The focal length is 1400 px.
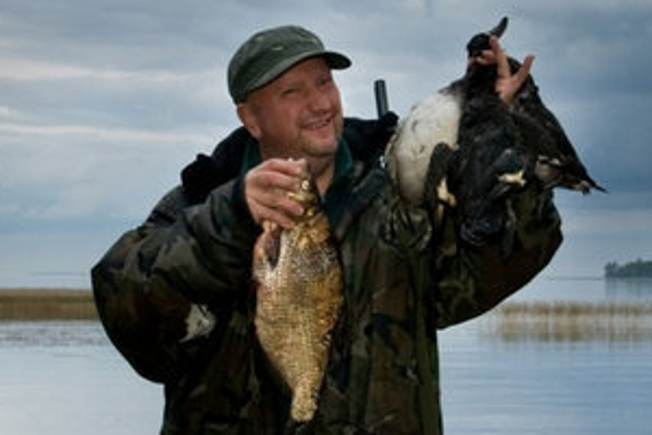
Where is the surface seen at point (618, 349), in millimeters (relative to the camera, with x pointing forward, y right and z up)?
(63421, 13416, -6008)

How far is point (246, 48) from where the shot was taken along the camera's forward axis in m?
4.02

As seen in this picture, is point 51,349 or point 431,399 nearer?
point 431,399

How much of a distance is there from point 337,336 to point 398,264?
27 cm

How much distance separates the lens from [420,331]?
3.98 meters

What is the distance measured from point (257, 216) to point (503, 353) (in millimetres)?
61657

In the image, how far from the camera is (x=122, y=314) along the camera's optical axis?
381 centimetres

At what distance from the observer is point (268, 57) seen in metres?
3.95

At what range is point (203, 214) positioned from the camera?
3.71 meters

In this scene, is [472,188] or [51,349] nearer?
[472,188]

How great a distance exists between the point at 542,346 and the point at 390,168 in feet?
212

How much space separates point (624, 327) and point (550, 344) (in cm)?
1024

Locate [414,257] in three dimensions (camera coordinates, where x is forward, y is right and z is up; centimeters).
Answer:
(398, 25, -11)

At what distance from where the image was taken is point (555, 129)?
3.91 meters

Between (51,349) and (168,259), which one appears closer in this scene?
(168,259)

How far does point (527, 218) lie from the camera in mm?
3809

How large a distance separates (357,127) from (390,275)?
0.48 m

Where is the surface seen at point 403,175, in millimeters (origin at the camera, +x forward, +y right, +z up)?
(3900, 214, 117)

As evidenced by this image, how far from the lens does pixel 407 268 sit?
400 cm

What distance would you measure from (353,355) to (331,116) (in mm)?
676

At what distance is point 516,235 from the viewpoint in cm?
382
